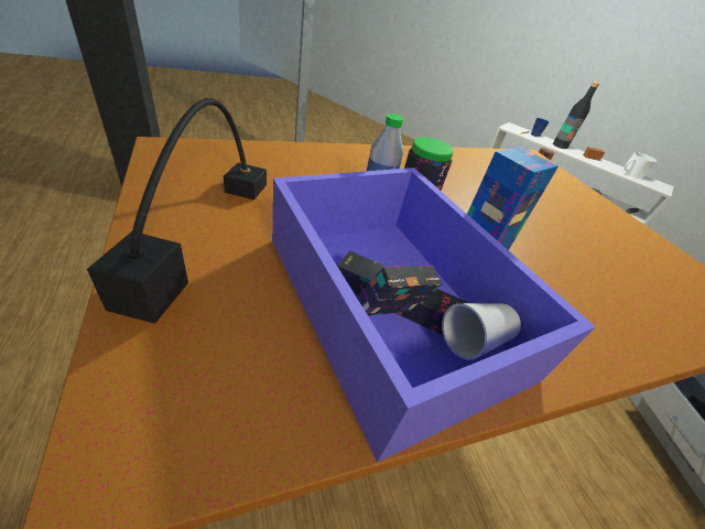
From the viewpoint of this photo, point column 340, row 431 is 38 cm away.
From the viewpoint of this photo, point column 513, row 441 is 137 cm away.
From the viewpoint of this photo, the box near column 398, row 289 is 40 cm away.
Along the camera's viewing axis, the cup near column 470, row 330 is 47 cm out.
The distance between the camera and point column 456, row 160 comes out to 101 cm.
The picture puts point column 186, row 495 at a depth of 32 cm.
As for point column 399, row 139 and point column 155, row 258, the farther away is point column 399, row 139.
